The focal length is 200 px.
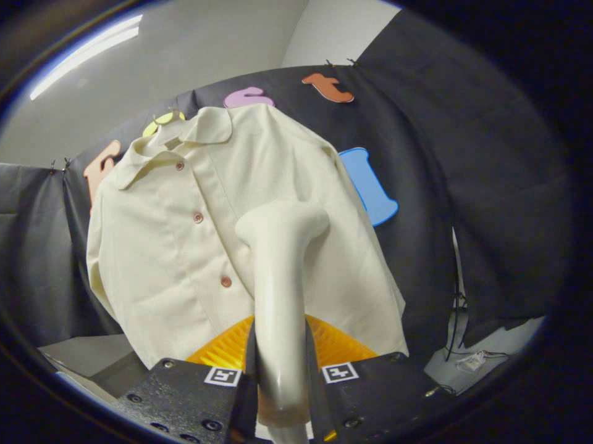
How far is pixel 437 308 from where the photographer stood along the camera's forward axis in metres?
0.587

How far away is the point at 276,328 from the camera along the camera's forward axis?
0.342 feet

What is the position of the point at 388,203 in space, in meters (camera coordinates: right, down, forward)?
(0.314, -0.073, 0.637)

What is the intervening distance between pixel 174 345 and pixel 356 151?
2.589 feet

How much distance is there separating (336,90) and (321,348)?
102.0 cm

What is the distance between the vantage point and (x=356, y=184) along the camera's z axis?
64.5cm

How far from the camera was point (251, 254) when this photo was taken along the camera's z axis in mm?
236

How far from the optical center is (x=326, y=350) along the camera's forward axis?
0.087 m

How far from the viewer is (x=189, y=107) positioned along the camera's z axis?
63.3 centimetres

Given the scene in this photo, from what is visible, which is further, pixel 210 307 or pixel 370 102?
pixel 370 102

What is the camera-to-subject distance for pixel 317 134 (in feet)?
2.220

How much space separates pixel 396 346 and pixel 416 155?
2.420ft

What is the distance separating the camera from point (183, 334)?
0.193 m

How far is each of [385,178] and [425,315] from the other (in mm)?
613

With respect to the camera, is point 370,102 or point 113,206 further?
point 370,102

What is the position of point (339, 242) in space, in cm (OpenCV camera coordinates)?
(5.4, 2.9, 24.8)

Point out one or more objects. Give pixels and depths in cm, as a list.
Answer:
- steamer (278, 296): 12.0 cm

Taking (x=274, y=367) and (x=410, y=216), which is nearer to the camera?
(x=274, y=367)
